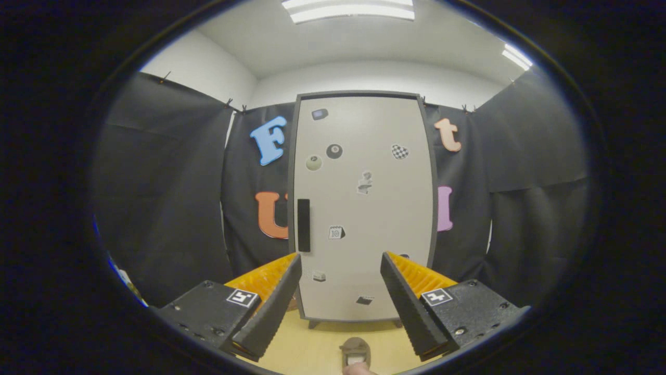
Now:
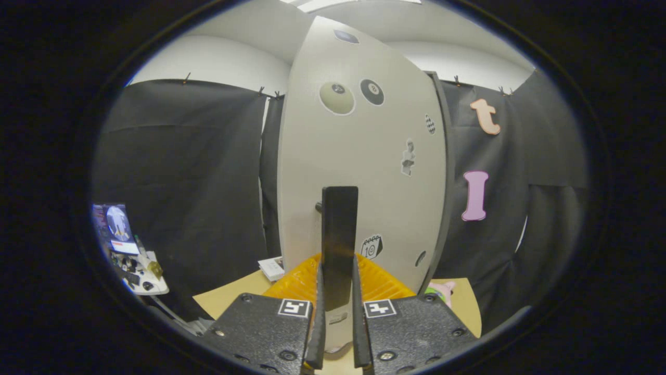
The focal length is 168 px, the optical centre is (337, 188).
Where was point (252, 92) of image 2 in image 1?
[220, 104]
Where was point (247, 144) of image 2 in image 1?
[210, 160]
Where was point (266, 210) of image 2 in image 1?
[227, 229]
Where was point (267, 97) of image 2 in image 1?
[234, 110]
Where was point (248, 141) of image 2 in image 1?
[212, 157]
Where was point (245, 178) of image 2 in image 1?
[207, 196]
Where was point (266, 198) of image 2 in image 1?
[227, 217]
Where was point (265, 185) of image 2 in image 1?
[226, 204]
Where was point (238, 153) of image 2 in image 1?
[202, 169]
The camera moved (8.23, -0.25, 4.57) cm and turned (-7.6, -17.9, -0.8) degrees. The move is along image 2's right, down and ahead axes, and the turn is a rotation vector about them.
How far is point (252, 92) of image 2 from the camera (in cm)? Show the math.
Match in image 1: (220, 104)
Lens distortion: too large to triangulate
Estimated depth ≈ 95.4 cm
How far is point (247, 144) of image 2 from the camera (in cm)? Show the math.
Match in image 1: (210, 160)
Lens distortion: too large to triangulate
Estimated depth ≈ 100.8 cm
